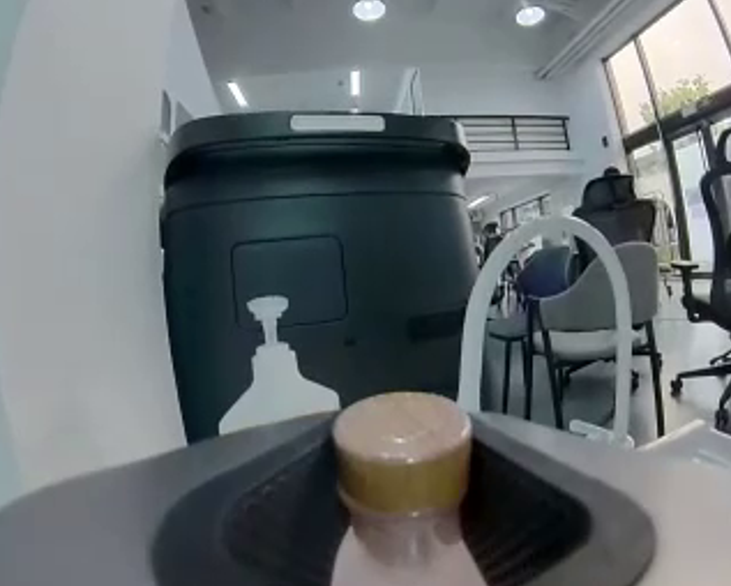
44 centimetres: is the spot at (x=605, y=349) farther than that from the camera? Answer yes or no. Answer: Yes
